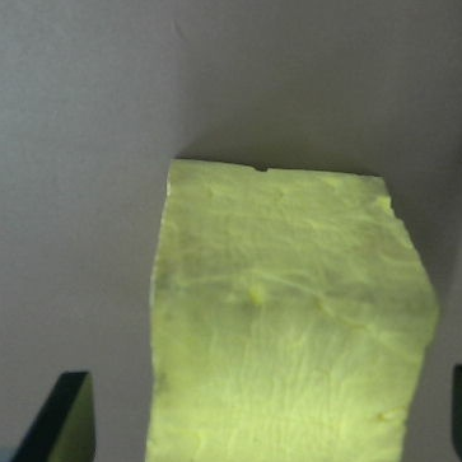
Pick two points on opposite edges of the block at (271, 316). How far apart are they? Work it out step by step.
Real size ~ 5.9 cm
Opposite edges: (150, 313), (436, 322)
Apparent size = sqrt((436 - 150)**2 + (322 - 313)**2) = 286 px
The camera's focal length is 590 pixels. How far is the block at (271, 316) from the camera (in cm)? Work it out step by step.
Distance from the camera = focal length * real size / apparent size = 590 * 5.9 / 286 = 12.2 cm
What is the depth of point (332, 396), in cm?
13.0
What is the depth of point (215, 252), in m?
0.13
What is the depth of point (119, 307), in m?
0.20
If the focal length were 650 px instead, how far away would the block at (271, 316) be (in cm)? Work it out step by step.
Distance from the camera = focal length * real size / apparent size = 650 * 5.9 / 286 = 13.4 cm
